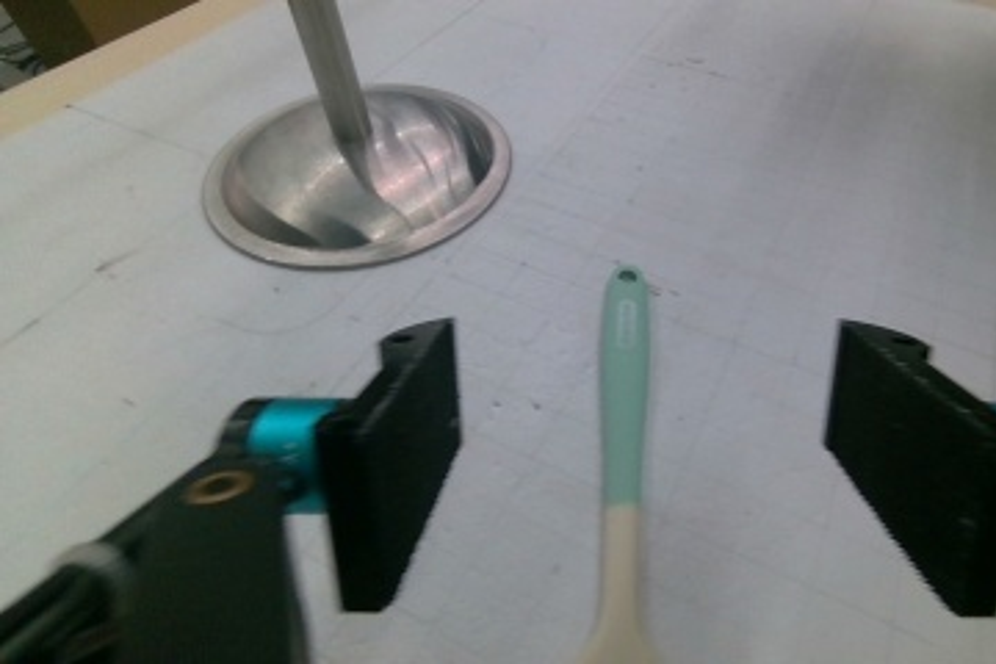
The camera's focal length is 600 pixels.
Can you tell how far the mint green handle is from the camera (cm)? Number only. 24.9
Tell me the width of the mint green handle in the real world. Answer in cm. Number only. 1.7
